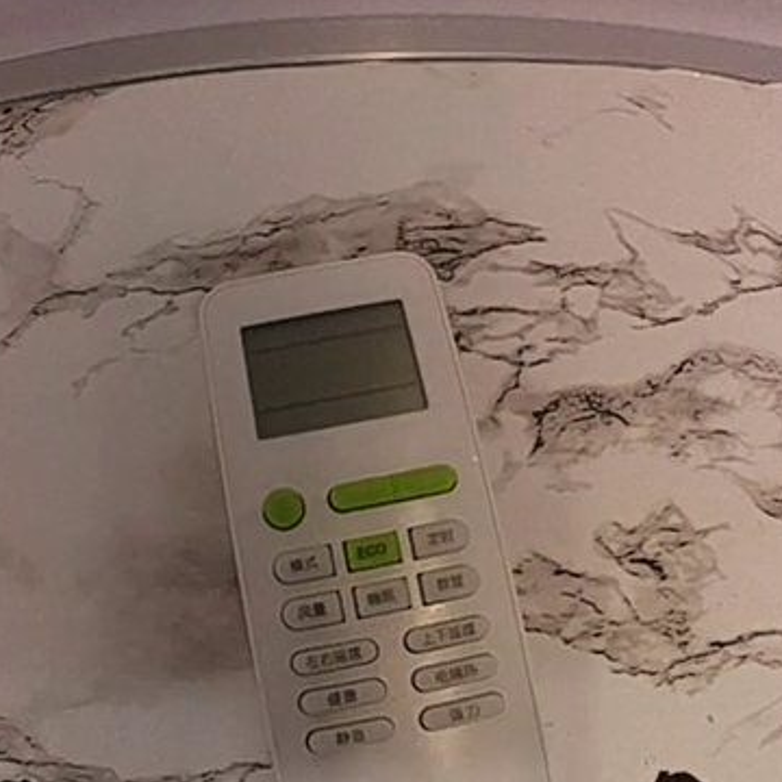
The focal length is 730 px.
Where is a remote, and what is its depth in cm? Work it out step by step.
Position in the image: (383, 620)
Edges: (244, 602), (502, 550)
Size in pixels = sqrt((502 - 244)^2 + (602 - 550)^2) = 263 px
True size ≈ 5.4 cm
Depth = focal length * true size / size in pixels = 730 * 5.4 / 263 = 15.0 cm
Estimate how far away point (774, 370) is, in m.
0.17
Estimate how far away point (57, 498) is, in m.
0.17
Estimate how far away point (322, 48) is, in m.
0.21
